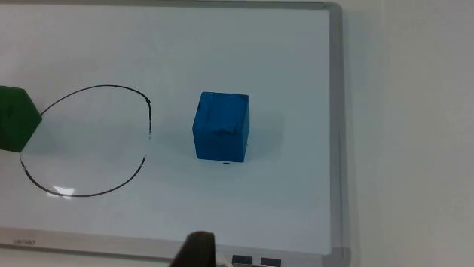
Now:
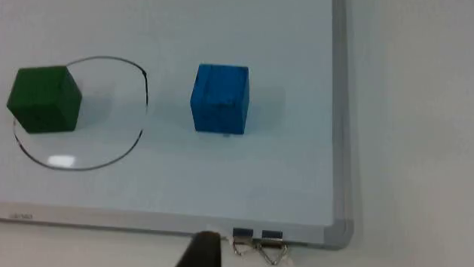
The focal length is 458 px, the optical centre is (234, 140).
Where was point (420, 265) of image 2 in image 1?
out of view
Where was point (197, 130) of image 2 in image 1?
[198, 157]
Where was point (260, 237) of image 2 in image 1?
[259, 264]
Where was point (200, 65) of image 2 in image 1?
[203, 94]
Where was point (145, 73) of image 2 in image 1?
[148, 101]
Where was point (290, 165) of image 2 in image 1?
[289, 193]
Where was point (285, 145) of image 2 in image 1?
[284, 174]
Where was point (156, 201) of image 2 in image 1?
[157, 228]
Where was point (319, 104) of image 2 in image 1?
[318, 133]
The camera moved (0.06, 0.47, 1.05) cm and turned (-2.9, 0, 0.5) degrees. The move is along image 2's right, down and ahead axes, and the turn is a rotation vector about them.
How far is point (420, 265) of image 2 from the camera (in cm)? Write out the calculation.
In image 1: out of view, so can't triangulate
Estimated depth ≈ 36.9 cm
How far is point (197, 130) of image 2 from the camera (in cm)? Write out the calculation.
In image 1: (198, 157)
Lens distortion: small
With the camera's turn undone = (198, 157) rotated by (2.9, 0, -0.5) degrees = (198, 134)
Shift in y = 134 - 130 = 4 px, too small to triangulate
Estimated depth ≈ 45.4 cm
